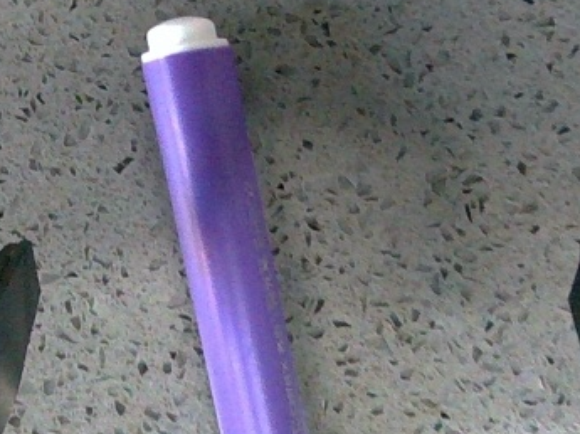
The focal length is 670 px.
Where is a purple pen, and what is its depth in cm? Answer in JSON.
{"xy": [190, 68], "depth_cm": 11.3}
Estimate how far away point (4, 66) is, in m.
0.127
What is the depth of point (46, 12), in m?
0.126
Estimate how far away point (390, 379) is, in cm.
12.6
